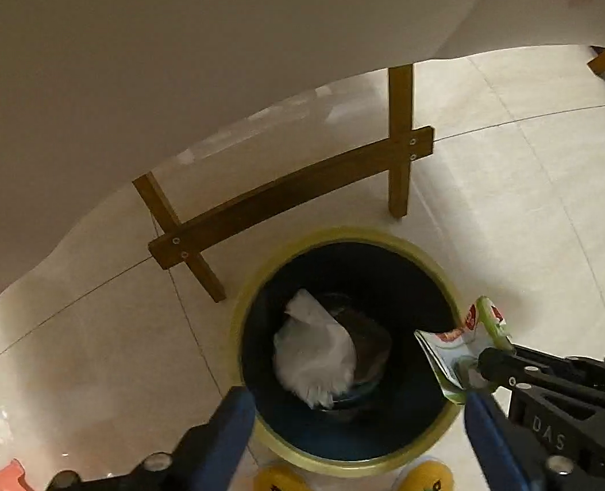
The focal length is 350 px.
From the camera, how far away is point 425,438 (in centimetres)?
27.5

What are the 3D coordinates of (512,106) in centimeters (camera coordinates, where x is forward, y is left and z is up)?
(66.7, -46.0, 34.2)

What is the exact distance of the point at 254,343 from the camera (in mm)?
359

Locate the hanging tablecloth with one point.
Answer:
[183,57]

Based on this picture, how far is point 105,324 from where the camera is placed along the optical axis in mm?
551

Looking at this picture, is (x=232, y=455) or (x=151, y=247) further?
(x=151, y=247)

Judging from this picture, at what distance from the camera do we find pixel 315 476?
18.81 inches

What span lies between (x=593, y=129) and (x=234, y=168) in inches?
34.96

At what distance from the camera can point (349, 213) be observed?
59.0cm

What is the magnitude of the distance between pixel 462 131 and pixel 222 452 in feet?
2.342

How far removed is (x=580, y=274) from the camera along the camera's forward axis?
1.836 ft

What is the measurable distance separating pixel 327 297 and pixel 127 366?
1.199 feet

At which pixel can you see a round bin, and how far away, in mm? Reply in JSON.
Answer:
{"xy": [356, 464], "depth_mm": 274}

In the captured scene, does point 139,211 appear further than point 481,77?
No

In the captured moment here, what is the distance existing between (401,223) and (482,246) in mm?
156

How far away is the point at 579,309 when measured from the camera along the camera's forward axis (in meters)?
0.540

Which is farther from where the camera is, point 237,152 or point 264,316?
point 237,152

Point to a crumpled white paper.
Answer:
(315, 355)

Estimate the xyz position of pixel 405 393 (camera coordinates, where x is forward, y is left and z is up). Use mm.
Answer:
(402, -127, -185)

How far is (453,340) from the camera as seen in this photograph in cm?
19.6
